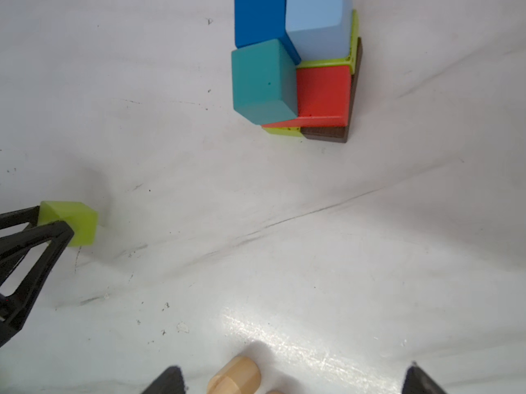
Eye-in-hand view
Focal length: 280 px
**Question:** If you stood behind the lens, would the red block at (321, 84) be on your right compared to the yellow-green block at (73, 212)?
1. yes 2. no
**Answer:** 1.

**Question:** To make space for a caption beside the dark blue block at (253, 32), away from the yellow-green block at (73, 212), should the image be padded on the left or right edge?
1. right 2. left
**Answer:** 1.

